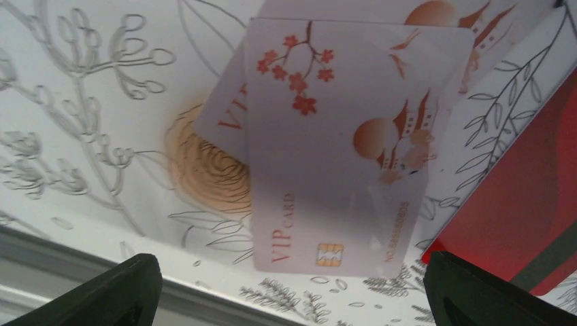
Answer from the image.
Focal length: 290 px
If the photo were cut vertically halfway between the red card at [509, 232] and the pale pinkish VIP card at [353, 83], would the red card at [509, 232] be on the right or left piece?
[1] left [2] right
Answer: [2]
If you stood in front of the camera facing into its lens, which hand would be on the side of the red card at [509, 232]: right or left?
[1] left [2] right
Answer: [1]
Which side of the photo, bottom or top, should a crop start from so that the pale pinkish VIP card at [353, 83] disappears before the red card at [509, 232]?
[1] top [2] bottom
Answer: [1]
